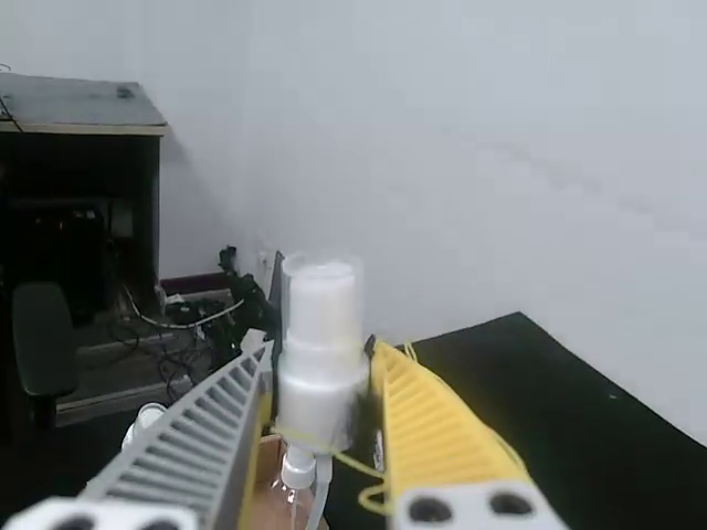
| distant one of the surface at x=639, y=222, the surface at x=354, y=207 | The surface at x=354, y=207 |
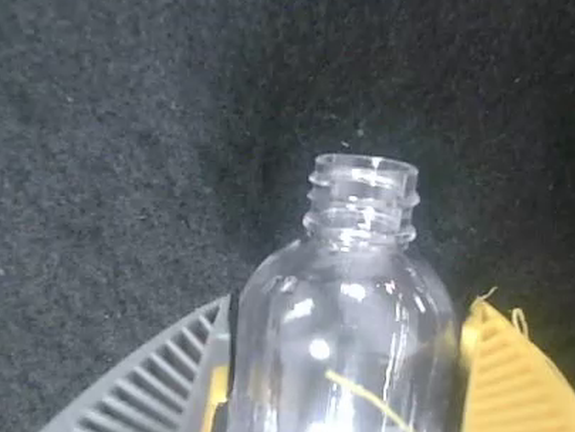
| distant one of the surface at x=88, y=373, the surface at x=118, y=34 | The surface at x=88, y=373 |
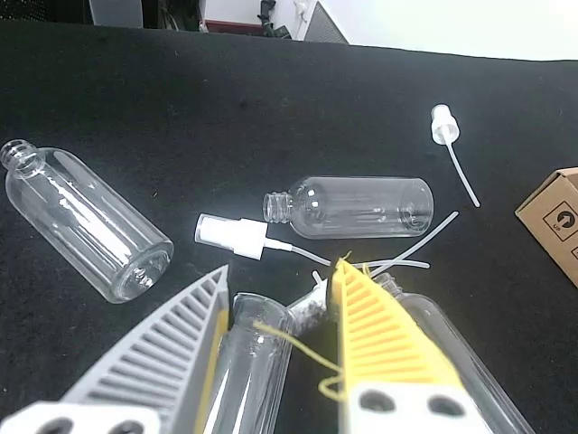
| distant one of the surface at x=107, y=418, the surface at x=340, y=39 | The surface at x=340, y=39 |
